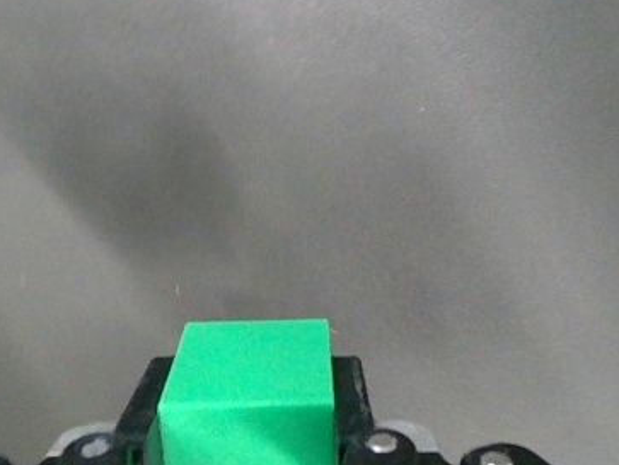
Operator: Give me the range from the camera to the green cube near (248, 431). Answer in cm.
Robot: Approximately 13.7 centimetres.
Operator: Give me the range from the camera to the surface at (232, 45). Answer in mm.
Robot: Looks like 192 millimetres.
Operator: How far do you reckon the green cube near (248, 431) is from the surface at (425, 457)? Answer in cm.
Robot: Estimated: 3.6 centimetres.
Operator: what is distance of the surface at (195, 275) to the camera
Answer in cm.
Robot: Around 21.8 centimetres.
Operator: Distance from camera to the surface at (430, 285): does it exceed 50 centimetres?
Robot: no
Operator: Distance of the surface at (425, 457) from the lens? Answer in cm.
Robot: It's about 12.5 centimetres away.
